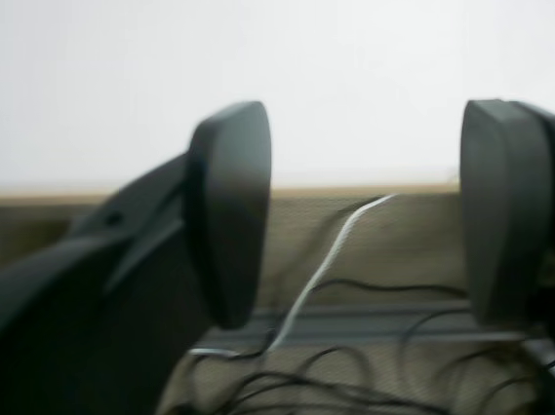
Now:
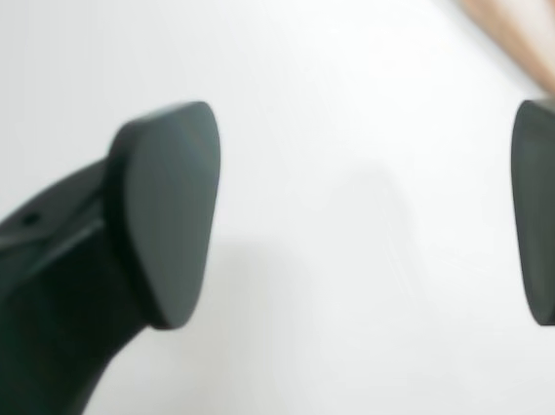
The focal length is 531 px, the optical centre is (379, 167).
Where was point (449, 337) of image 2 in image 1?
[383, 41]
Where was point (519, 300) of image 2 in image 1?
[451, 3]
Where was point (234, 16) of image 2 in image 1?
out of view
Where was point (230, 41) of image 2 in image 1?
out of view
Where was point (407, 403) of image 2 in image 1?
[342, 101]
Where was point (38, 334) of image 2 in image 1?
on the gripper
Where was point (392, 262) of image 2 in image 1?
out of view
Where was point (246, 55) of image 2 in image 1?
out of view
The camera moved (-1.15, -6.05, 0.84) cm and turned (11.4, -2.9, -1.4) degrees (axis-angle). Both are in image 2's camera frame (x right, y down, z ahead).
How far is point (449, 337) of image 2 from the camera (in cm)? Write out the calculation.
Match in image 1: (383, 41)
Lens distortion: small
Without the rotation = (383, 41) rotated by (-11.4, 2.9, 1.4) degrees = (411, 149)
Disparity in y = 149 - 337 = -188 px
Pixels from centre = 149 - 167 = -18 px
Depth = (focal length * move down - pixels from centre * move ahead) / disparity = (531 * (-6.05) - (-18) * 0.84) / (-188) = (-3212.55 - (-15.12)) / (-188) = -3197.43 / (-188) = 17.0 cm
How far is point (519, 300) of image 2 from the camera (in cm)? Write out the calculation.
Match in image 1: (451, 3)
Lens distortion: small
Without the rotation = (451, 3) rotated by (-11.4, 2.9, 1.4) degrees = (478, 115)
Disparity in y = 115 - 300 = -185 px
Pixels from centre = 115 - 167 = -52 px
Depth = (focal length * move down - pixels from centre * move ahead) / disparity = (531 * (-6.05) - (-52) * 0.84) / (-185) = (-3212.55 - (-43.68)) / (-185) = -3168.87 / (-185) = 17.1 cm
